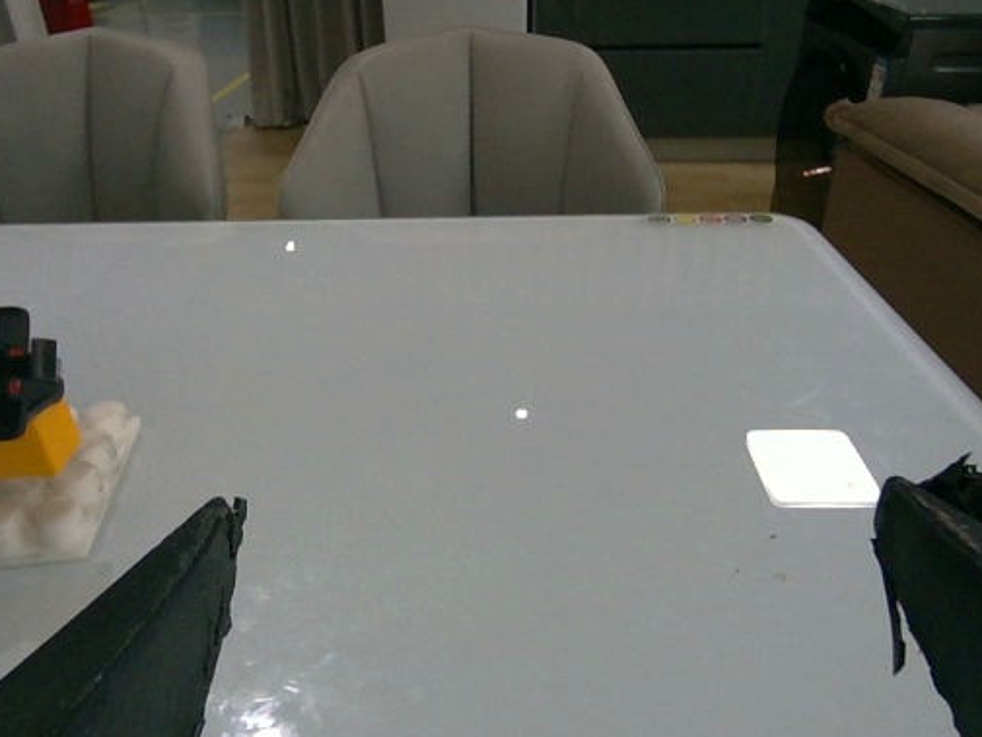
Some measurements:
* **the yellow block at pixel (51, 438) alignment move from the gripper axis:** 227 mm left; 187 mm down.
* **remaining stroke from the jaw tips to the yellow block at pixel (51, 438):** 251 mm.
